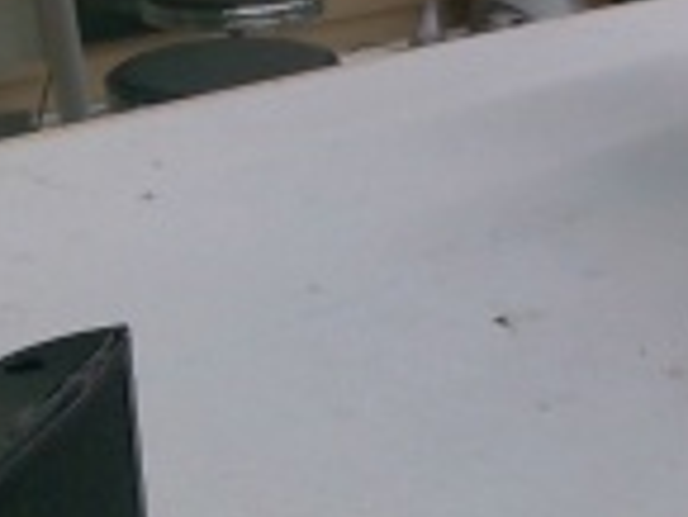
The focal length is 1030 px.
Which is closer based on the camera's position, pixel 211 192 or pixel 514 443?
pixel 514 443

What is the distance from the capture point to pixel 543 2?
2486 mm

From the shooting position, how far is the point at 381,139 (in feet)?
1.39

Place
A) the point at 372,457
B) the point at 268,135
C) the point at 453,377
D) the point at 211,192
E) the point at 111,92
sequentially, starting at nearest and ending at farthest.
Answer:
the point at 372,457
the point at 453,377
the point at 211,192
the point at 268,135
the point at 111,92

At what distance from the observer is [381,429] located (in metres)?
0.23

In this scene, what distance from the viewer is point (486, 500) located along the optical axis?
0.686 ft

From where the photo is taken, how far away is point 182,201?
37.0 cm

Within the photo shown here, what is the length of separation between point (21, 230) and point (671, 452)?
22.8cm

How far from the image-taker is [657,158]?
0.39 metres

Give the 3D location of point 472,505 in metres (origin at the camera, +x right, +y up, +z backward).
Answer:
(0.026, -0.051, -0.207)

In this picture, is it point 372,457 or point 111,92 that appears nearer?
point 372,457

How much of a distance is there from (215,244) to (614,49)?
0.30 m

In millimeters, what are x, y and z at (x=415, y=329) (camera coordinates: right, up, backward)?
(20, -19, -278)

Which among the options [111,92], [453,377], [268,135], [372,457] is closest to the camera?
[372,457]

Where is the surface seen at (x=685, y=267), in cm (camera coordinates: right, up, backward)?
(10.3, -0.3, -30.5)

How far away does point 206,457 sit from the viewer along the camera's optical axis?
8.97 inches

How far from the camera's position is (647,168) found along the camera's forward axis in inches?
15.05

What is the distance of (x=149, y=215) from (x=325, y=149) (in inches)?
3.46

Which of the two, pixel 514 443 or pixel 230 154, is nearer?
pixel 514 443

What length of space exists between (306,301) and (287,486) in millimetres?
87

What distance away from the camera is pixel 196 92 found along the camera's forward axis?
4.330 ft

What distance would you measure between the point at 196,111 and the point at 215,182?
89 millimetres

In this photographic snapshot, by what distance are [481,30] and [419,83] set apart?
2.18 metres
